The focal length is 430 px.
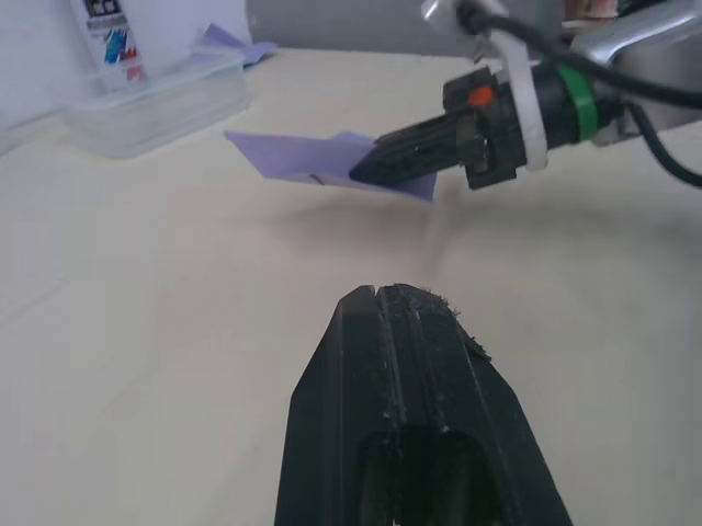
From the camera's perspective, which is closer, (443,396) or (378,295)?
(443,396)

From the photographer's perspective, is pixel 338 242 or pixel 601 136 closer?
pixel 601 136

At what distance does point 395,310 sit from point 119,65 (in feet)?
2.240

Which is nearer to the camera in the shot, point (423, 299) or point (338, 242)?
point (423, 299)

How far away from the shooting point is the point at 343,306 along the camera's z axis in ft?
0.254

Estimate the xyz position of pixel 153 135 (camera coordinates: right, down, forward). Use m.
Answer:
(-0.219, -0.140, 0.472)

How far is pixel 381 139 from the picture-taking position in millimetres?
262

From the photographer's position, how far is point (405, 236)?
1.005 ft

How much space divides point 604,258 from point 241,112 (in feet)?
1.503

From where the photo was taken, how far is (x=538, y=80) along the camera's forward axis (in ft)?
0.709

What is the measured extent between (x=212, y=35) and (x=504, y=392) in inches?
34.55

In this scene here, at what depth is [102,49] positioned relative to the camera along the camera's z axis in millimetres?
577

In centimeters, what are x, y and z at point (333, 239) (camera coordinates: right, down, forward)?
(-1.3, -1.6, 31.5)

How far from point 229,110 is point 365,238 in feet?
1.067

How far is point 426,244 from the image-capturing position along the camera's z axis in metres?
0.295

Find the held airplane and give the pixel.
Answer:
(308, 163)

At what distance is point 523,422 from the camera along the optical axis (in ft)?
0.201

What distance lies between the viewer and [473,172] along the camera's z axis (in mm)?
238
